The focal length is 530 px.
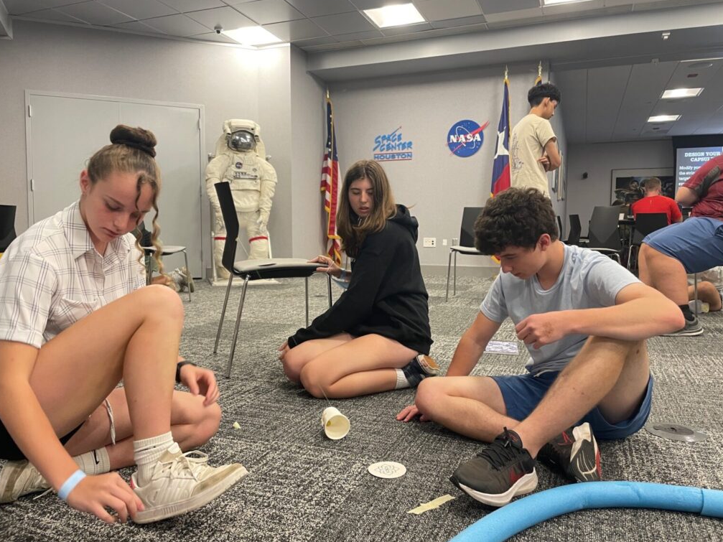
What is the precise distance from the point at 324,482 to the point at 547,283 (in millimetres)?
746

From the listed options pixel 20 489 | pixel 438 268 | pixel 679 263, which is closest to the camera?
pixel 20 489

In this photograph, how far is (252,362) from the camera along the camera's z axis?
2.39 metres

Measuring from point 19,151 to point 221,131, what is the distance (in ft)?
6.51

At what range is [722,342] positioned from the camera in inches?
109

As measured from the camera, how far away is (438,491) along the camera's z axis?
3.89ft

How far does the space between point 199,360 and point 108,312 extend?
1.47 metres

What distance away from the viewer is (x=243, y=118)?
20.1 ft

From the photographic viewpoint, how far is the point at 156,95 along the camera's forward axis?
5.69m

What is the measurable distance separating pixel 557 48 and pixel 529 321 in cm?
508

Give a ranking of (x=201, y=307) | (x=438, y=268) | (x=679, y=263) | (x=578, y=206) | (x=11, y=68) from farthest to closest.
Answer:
(x=578, y=206) → (x=438, y=268) → (x=11, y=68) → (x=201, y=307) → (x=679, y=263)

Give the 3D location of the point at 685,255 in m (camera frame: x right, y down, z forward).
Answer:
(1.79, -0.09, 2.92)

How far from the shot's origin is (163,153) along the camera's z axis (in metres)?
5.68

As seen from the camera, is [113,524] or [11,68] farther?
[11,68]

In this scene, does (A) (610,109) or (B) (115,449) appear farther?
(A) (610,109)

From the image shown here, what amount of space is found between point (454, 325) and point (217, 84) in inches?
168

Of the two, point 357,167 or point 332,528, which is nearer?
point 332,528

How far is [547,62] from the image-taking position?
5732 mm

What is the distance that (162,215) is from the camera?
18.6 ft

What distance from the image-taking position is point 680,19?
15.8ft

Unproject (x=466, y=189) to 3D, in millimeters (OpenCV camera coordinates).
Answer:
(1225, -956, 6173)

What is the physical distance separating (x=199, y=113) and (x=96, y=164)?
5.28 m

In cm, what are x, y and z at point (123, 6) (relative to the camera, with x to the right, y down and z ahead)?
(-217, -241, 481)
